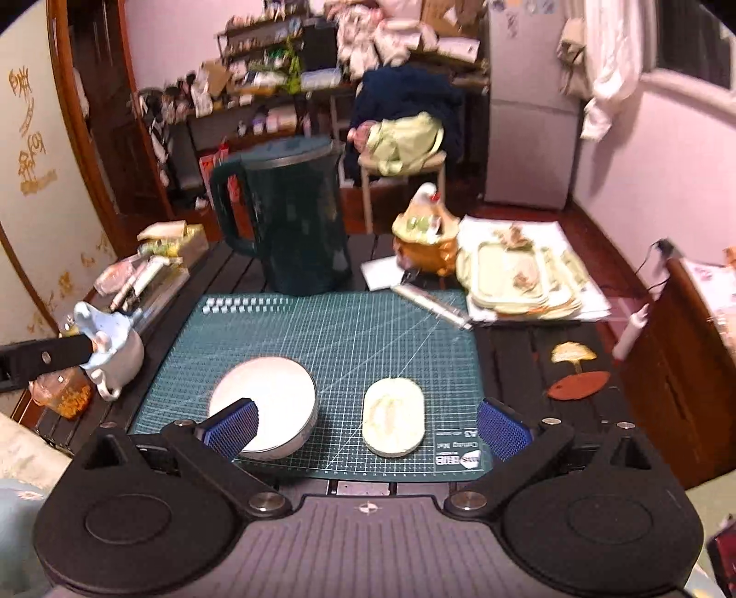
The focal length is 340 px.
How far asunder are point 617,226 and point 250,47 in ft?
7.485

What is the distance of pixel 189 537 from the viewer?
0.138ft

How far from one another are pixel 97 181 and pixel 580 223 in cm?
268.6

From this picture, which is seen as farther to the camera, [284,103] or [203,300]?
[284,103]

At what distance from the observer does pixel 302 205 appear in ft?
1.442

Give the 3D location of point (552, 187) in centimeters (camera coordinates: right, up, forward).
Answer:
(99.5, 72.6, 156.6)

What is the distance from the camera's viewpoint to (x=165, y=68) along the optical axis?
152.8 cm

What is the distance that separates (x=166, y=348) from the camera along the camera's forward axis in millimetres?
461

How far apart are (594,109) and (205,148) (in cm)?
235.4

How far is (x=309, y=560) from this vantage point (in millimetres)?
42

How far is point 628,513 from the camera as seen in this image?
0.042 meters

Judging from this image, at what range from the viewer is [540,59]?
1115mm

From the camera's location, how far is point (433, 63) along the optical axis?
1294 millimetres

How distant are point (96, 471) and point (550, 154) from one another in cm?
192.9

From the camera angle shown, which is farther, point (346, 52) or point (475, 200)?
point (475, 200)

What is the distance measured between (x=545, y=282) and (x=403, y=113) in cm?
105.8

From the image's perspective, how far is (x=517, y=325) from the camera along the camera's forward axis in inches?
17.23

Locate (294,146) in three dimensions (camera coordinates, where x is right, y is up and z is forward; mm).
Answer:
(-103, 238, 417)

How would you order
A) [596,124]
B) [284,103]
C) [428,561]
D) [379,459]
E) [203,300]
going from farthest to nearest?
[284,103] > [596,124] > [203,300] > [379,459] > [428,561]

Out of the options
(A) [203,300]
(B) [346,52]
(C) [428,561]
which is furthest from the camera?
(B) [346,52]

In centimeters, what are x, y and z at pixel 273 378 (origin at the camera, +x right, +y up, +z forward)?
(-9.8, -5.9, 33.6)

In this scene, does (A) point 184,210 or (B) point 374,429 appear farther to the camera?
(A) point 184,210

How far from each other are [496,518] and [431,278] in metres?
0.493
